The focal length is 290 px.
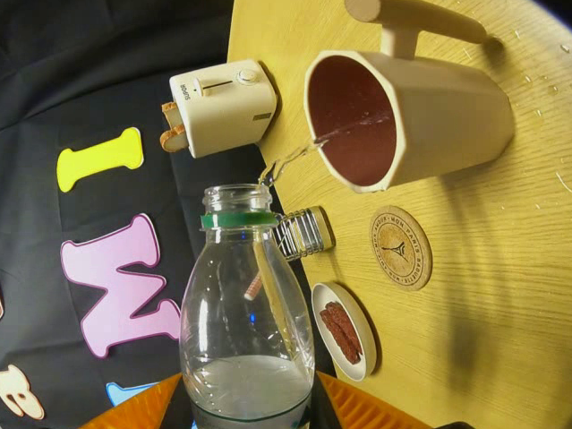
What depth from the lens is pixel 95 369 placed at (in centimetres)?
53.7

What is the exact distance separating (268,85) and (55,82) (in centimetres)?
82.4

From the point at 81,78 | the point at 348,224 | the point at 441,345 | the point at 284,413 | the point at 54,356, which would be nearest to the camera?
the point at 284,413

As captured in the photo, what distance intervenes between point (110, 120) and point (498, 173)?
95.3 centimetres

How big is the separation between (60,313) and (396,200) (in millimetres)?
821

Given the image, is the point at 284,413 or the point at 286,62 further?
the point at 286,62

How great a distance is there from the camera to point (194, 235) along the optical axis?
2.224ft

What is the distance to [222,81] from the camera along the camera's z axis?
419mm

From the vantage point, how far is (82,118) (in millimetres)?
748

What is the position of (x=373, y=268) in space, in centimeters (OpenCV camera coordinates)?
(11.2, 7.4, 35.3)

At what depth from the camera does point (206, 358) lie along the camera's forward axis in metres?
0.095

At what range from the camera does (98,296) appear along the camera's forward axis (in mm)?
599

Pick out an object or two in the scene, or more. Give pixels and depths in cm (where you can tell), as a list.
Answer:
- wooden table (525, 300)
- small white dish (345, 331)
- clear plastic bottle (245, 345)
- round coaster (400, 247): 28.3 cm
- small ribbed glass jar (303, 233)
- cream toy toaster (220, 107): 41.8 cm

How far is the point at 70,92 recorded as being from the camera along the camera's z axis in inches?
29.23

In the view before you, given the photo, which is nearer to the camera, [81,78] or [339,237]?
[339,237]

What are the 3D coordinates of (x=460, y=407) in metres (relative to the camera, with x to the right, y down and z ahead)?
(0.191, 0.213, 0.197)

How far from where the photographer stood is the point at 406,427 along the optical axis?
0.073 m

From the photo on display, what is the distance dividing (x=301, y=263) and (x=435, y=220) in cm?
48.1
